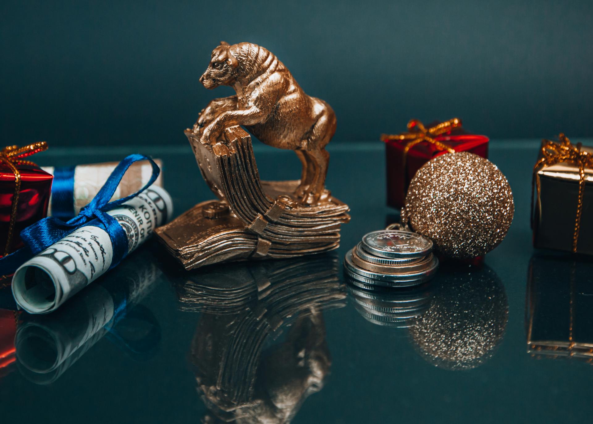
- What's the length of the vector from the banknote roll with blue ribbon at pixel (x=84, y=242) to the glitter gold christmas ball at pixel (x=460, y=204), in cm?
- I'd say 10.8 centimeters.
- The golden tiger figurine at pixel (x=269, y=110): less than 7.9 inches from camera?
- No
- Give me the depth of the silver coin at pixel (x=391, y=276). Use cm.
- It's 26.7 centimeters away.
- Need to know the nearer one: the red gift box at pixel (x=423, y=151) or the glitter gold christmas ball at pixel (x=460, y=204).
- The closer one is the glitter gold christmas ball.
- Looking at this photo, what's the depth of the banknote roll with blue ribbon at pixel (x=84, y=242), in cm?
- 26.6 centimeters from the camera.
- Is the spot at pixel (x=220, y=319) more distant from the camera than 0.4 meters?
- No
